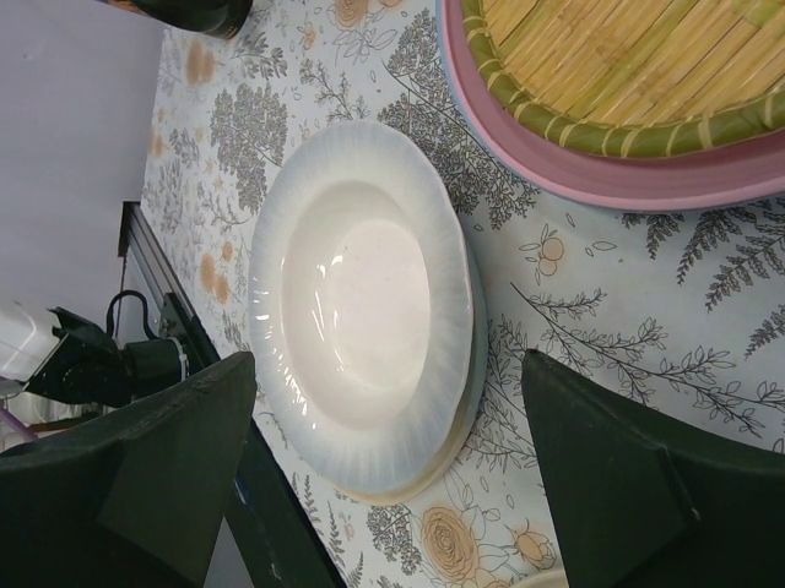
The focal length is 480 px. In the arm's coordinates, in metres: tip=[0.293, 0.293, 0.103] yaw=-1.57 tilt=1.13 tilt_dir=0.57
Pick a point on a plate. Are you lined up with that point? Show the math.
Plate: at (361, 290)
Going straight down, the gripper lands at: (473, 351)
Offset right in the image ≈ -0.104 m
Offset up in the image ≈ 0.023 m
Image right, in the arm's axes = (cos(yaw), sin(yaw)) = (cos(-1.57), sin(-1.57)) = (0.001, -1.000)
Image up, in the arm's axes = (-sin(yaw), cos(yaw)) = (1.000, 0.001)
Move = offset right · image right + offset up · image up = -0.104 · (0.001, -1.000) + 0.023 · (1.000, 0.001) = (0.023, 0.104) m
New position = tip + move = (0.293, 0.293) + (0.023, 0.104) = (0.316, 0.397) m
Distance to move = √(0.023² + 0.104²) = 0.107 m
Lined up (within 0.02 m)? 0.107 ≥ 0.02, so no
